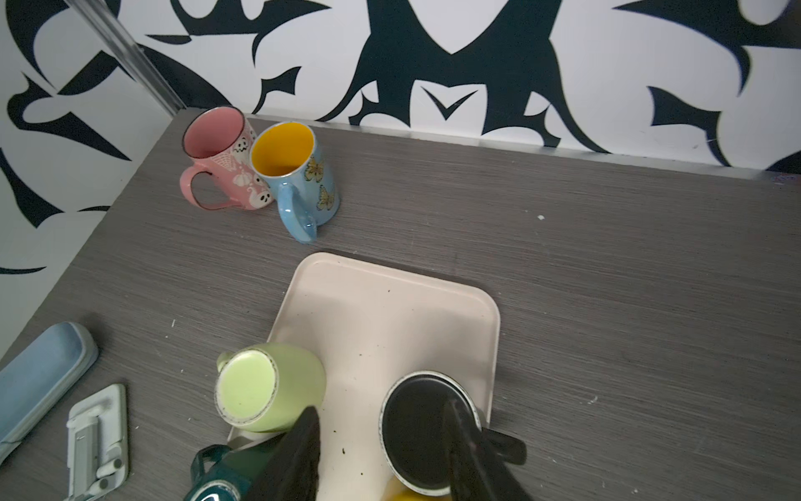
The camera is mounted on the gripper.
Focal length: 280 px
### If the image were mirrored left to right before planning, on which side, left or right, would the pink mug @ (218, 136) appear?
A) left
B) right
B

### Between the pink mug @ (218, 136) and the image centre, which has the smaller pixel x-coordinate, the centre or the object?
A) the object
B) the centre
A

### Which side edge of the image is the green mug @ (271, 380) not close to, right or left?
A) left
B) right
B

### Would a small leftward shift of the gripper, as seen by the wrist camera, take it away from or toward the blue mug @ (288, 162)?
A) away from
B) toward
B

